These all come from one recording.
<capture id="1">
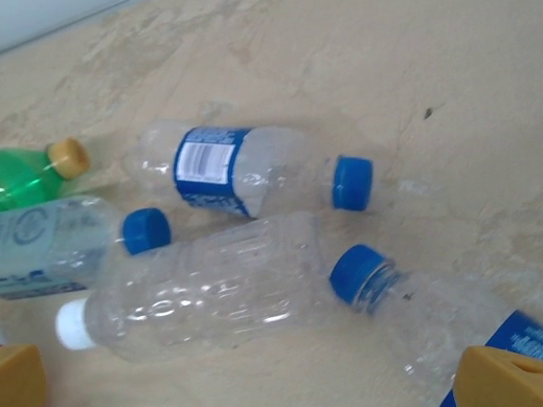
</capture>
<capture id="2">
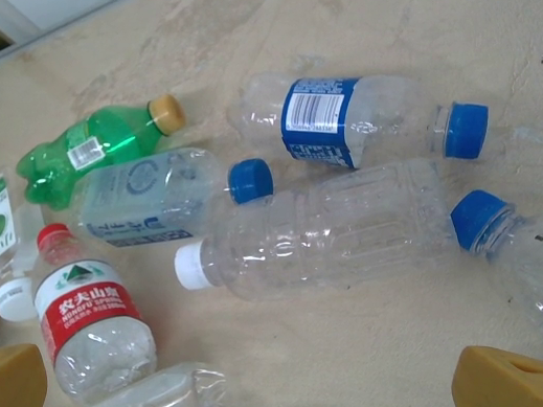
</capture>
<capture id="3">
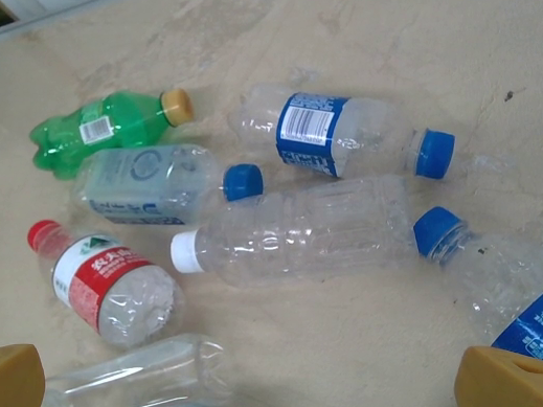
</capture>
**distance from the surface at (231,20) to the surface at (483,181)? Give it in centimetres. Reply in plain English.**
Around 30.4 cm, point to point.

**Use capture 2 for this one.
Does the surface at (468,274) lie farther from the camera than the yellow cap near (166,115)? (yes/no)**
no

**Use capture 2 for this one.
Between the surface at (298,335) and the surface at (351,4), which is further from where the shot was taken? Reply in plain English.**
The surface at (351,4).

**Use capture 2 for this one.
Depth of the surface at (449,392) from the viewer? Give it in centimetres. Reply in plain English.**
Somewhere near 21.4 cm.

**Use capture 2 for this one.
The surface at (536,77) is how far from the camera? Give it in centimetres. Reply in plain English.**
Somewhere near 26.3 cm.

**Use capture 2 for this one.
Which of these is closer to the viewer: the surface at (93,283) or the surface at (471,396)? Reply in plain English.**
It's the surface at (471,396).

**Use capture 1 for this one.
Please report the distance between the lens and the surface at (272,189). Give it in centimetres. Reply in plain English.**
The depth is 23.5 cm.

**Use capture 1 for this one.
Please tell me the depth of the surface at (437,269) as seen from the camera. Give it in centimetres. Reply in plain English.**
Estimated at 22.6 cm.

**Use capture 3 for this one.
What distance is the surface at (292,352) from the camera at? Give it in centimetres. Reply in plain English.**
It's 27.7 cm away.

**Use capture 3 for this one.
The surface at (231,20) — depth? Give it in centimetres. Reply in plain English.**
The camera is 44.4 cm from the surface at (231,20).

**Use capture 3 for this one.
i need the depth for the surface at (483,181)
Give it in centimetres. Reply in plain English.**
The camera is 28.5 cm from the surface at (483,181).

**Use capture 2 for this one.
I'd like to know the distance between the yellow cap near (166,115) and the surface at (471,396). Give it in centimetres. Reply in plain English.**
Approximately 29.7 cm.

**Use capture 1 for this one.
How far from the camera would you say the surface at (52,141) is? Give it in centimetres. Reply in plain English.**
Its depth is about 39.1 cm.

